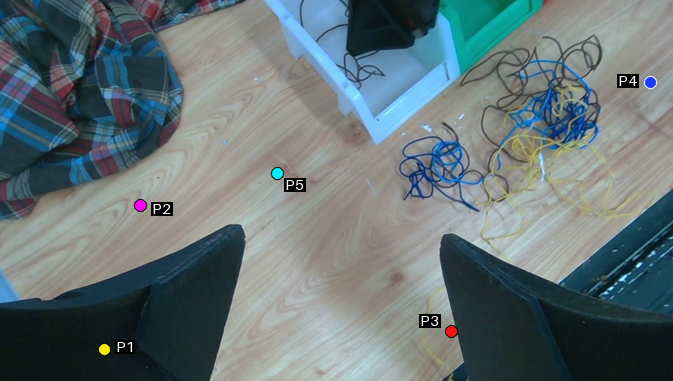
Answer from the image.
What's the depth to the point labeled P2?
Somewhere near 0.389m.
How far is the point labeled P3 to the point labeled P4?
It comes to 0.370m.
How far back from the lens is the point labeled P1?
0.064m or so.
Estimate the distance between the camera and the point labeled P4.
I'd say 0.395m.
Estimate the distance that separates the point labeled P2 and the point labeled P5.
About 0.161m, straight-line.
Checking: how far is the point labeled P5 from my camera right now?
I'd say 0.390m.
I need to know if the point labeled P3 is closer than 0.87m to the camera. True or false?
true
